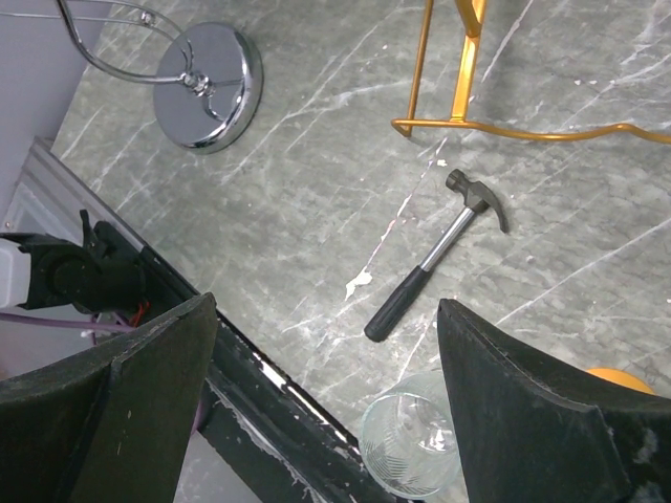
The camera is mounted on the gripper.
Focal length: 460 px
Query: Is pixel (455, 415) located more distant from the camera compared to pixel (246, 410)? Reply YES or NO.
Result: NO.
Query: Where along the depth axis is pixel (367, 231), counting from the camera?
Result: 43.0 cm.
Query: What's the camera depth reading for pixel (303, 301)?
Result: 45.7 cm.
